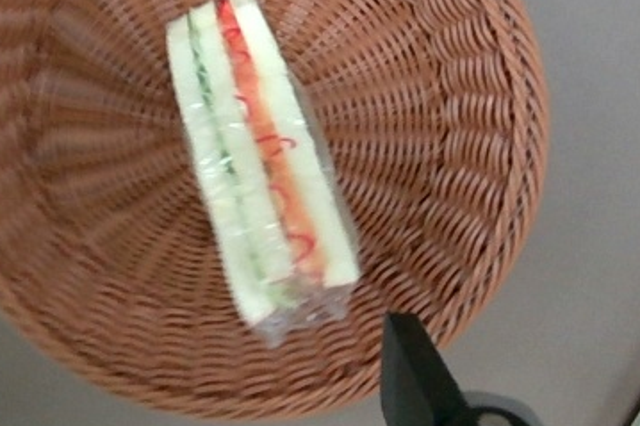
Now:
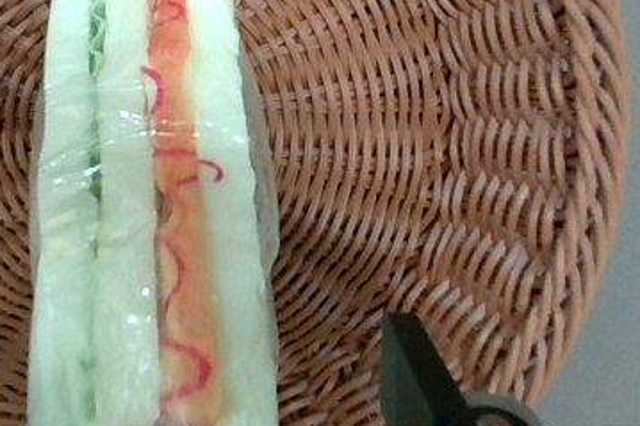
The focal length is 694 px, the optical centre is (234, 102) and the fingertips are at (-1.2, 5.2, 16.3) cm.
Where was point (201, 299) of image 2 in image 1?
[300, 210]
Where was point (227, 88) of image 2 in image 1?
[285, 95]
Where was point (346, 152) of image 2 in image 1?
[374, 104]
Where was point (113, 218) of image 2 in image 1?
[244, 182]
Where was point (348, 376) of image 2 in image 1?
[417, 246]
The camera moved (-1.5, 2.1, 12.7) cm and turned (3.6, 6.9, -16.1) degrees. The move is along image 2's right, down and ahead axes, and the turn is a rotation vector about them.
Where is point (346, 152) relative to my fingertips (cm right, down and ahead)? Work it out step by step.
In image 1: (374, 104)
Lens distortion: small
Corrected for the turn = (374, 104) rotated by (-3.6, -6.9, 16.1) degrees = (278, 173)
Disparity in x = 278 - 346 = -68 px
Pixels from centre = 278 - 234 = 44 px
Depth = (focal length * move right - pixels from centre * move ahead) / disparity = (694 * (-1.5) - 44 * 12.7) / (-68) = (-1041 - 558.8) / (-68) = -1599.8 / (-68) = 23.5 cm
Right of the camera = (x - centre x) * depth / focal length = (346 - 234) * 23.5 / 694 = 3.8 cm
Down from the camera = (y - centre y) * depth / focal length = (152 - 102) * 23.5 / 694 = 1.7 cm
Offset = (right, down, depth) - fingertips = (3.8, 1.7, 23.5) - (-1.2, 5.2, 16.3) = (5.0, -3.5, 7.2) cm
Is that point where the fingertips would close? no
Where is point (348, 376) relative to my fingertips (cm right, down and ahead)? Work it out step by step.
In image 1: (417, 246)
Lens distortion: small
Corrected for the turn = (417, 246) rotated by (-3.6, -6.9, 16.1) degrees = (281, 322)
Disparity in x = 281 - 348 = -67 px
Pixels from centre = 281 - 234 = 47 px
Depth = (focal length * move right - pixels from centre * move ahead) / disparity = (694 * (-1.5) - 47 * 12.7) / (-67) = (-1041 - 596.9) / (-67) = -1637.9 / (-67) = 24.4 cm
Right of the camera = (x - centre x) * depth / focal length = (348 - 234) * 24.4 / 694 = 4.0 cm
Down from the camera = (y - centre y) * depth / focal length = (376 - 102) * 24.4 / 694 = 9.6 cm
Offset = (right, down, depth) - fingertips = (4.0, 9.6, 24.4) - (-1.2, 5.2, 16.3) = (5.2, 4.4, 8.1) cm
Is that point where the fingertips would close? no
